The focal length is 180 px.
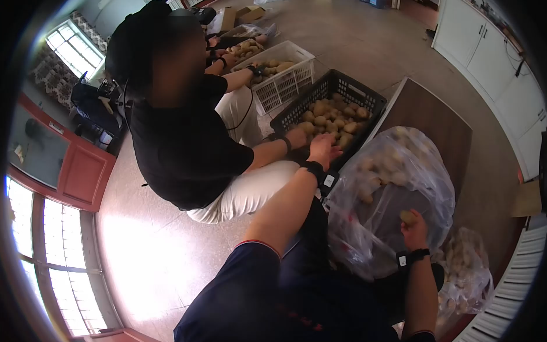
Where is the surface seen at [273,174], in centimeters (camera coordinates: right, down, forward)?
(0.1, 1.2, 57.5)

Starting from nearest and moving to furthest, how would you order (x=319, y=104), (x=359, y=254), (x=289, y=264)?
(x=289, y=264), (x=359, y=254), (x=319, y=104)

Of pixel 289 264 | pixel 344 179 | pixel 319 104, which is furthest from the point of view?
pixel 319 104

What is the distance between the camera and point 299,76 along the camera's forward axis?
42.07 inches

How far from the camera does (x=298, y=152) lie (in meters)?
0.713

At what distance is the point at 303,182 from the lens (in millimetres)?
407

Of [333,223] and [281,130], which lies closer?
[333,223]

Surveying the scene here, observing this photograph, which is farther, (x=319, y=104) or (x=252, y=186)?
(x=319, y=104)

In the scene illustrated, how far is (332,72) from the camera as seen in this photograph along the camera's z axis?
84.7cm

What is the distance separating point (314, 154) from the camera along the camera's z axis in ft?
1.543

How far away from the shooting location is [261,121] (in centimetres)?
121.1

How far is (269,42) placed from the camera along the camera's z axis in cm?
156.8

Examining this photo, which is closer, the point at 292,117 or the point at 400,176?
the point at 400,176

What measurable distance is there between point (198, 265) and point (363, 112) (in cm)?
138.3

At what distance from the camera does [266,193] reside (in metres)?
0.567

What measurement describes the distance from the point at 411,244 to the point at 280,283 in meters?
0.408

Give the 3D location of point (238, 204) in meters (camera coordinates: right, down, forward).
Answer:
(-0.122, 0.119, 0.618)

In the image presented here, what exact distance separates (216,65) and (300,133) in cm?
55.8

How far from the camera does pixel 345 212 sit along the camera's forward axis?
562 millimetres

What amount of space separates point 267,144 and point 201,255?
91.0 cm

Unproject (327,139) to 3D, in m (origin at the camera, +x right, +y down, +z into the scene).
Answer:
(0.155, -0.092, 0.495)

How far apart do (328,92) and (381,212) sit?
0.786 metres

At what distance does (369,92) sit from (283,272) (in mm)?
896
